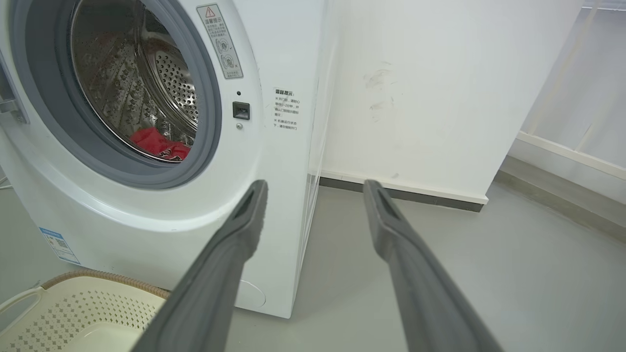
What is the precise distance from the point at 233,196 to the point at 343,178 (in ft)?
2.209

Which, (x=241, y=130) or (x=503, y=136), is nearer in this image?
(x=241, y=130)

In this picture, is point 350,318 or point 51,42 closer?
point 51,42

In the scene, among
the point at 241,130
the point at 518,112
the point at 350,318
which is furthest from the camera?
the point at 518,112

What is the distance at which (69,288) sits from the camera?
443mm

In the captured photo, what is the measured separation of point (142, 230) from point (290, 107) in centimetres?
39.0

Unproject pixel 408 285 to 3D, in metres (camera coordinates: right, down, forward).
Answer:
(0.028, 0.033, 0.071)

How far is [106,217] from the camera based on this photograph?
46.0 cm

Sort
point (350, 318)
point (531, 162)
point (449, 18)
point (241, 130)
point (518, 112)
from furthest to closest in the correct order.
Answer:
1. point (531, 162)
2. point (518, 112)
3. point (449, 18)
4. point (350, 318)
5. point (241, 130)

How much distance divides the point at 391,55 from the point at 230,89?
64.5 cm

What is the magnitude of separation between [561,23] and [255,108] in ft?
3.066

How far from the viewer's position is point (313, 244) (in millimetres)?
772

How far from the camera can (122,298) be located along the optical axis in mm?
465

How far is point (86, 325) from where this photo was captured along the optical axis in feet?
1.572

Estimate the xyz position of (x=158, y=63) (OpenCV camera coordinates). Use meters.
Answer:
(-0.454, -0.327, 0.708)

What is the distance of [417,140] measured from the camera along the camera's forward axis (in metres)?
0.894

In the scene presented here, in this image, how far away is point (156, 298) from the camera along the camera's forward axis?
440 mm

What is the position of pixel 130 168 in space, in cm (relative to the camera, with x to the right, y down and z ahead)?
(-33.1, -0.9, 43.8)

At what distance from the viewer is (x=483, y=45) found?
0.719 meters

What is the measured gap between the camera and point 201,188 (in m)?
0.411

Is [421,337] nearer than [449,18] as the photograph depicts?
Yes

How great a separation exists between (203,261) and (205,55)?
30.6cm

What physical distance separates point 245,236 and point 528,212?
52.92 inches
